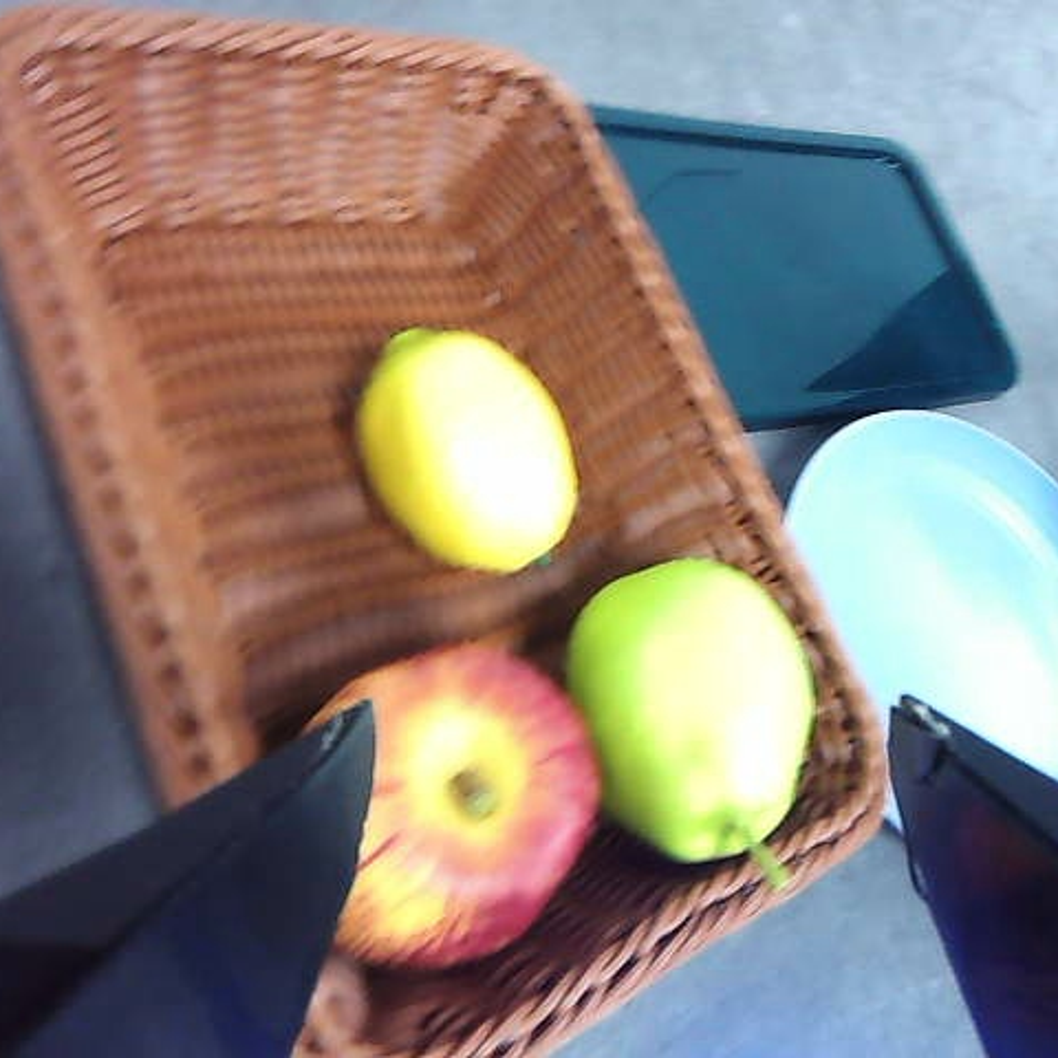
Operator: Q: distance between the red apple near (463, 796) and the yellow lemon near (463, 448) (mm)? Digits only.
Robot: 100
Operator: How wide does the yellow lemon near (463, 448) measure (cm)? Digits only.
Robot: 7.5
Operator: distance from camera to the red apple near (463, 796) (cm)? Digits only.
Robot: 22.8
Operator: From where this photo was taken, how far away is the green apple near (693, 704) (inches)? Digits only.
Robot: 10.3
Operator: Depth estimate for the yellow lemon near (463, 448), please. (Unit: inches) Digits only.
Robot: 11.1
